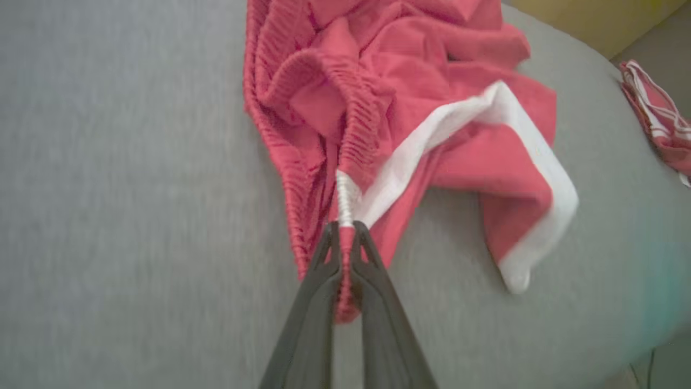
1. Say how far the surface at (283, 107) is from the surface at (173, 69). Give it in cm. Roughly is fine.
6 centimeters
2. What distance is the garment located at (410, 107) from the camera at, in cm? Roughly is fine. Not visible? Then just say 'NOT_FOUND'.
14 centimeters
